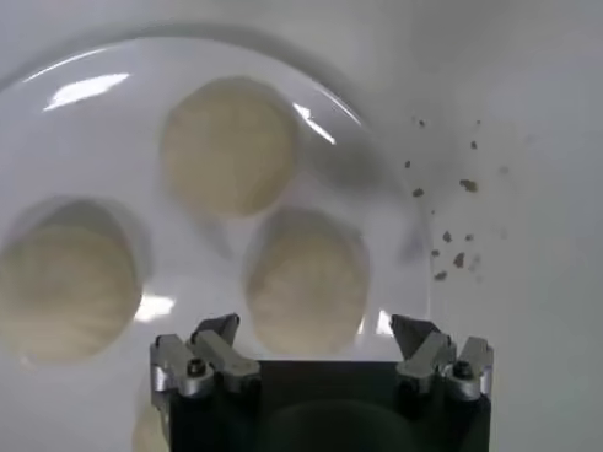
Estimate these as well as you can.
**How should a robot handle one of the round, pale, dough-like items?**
Grip it gently around its sides, since it looks soft and could be squashed.

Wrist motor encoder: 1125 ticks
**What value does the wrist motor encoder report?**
1125 ticks

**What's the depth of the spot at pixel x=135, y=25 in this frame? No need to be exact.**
Roughly 0.26 m.

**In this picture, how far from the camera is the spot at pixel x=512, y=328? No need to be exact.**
Roughly 0.33 m.

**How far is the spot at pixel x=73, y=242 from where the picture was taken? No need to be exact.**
Roughly 0.24 m.

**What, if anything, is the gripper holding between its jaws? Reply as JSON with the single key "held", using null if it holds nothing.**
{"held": null}

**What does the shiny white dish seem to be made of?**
It seems to be made of glazed ceramic or a similar glossy material.

